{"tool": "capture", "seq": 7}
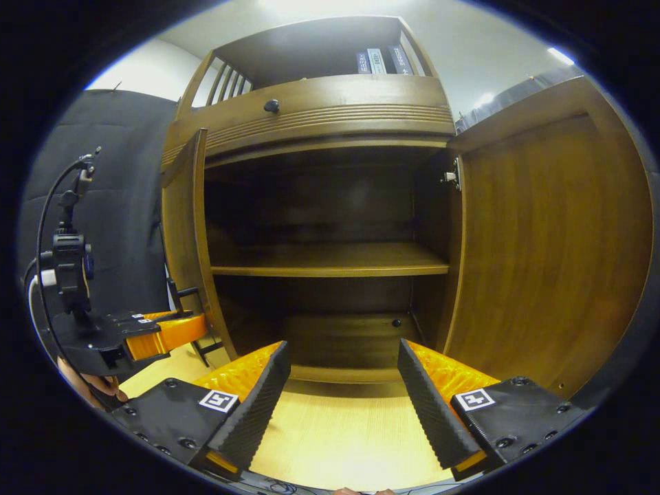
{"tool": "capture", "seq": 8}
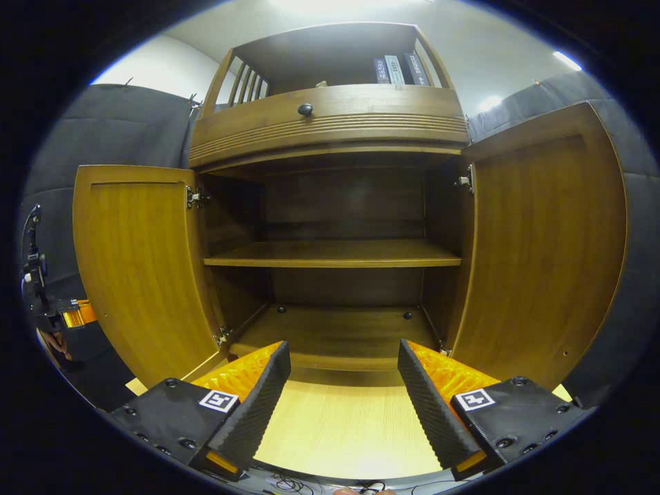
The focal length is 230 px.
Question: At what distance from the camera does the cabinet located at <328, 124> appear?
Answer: 35.1 cm

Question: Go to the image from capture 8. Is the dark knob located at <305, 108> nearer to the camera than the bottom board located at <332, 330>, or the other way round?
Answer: The dark knob

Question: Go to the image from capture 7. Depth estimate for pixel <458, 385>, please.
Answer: 7.3 cm

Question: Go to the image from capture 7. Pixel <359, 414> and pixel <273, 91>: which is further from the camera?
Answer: Pixel <359, 414>

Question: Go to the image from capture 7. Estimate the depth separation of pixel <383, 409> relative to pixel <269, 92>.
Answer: 4.6 cm

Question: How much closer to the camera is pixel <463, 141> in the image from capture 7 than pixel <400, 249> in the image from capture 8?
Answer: 30.9 cm

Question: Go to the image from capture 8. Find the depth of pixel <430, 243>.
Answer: 56.7 cm

